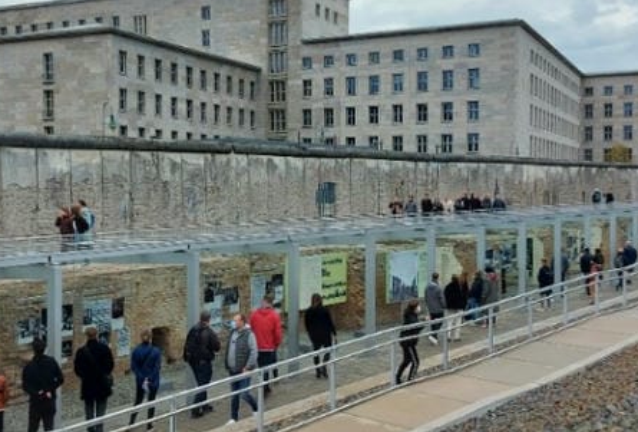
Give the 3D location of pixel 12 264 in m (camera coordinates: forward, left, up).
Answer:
(9.88, 3.98, -0.63)

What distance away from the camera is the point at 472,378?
13127 millimetres

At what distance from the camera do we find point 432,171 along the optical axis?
33.7 m

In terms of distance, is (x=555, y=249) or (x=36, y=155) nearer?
(x=36, y=155)

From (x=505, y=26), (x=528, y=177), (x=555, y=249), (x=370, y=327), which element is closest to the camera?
(x=370, y=327)

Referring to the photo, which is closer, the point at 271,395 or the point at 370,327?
the point at 271,395

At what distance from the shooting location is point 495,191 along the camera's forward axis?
126 ft

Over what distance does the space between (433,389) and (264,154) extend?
518 inches

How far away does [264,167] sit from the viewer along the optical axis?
24099mm

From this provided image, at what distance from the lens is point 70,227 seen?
1506 cm

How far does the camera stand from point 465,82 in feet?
233

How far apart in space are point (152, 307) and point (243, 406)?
300 cm

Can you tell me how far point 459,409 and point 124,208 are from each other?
1087 centimetres

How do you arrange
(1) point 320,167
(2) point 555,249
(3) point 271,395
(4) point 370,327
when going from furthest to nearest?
(1) point 320,167, (2) point 555,249, (4) point 370,327, (3) point 271,395

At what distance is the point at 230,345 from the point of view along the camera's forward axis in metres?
11.6

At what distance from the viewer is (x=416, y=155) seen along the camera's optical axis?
107 ft

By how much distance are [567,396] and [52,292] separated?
7.55m

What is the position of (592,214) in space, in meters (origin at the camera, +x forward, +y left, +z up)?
(23.02, -7.96, 0.07)

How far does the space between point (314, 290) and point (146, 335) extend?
471 centimetres

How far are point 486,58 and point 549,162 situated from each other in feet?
91.6

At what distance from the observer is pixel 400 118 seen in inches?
2916

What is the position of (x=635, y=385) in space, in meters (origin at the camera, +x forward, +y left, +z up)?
(11.82, -4.64, -2.46)

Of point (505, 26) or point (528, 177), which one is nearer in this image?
point (528, 177)
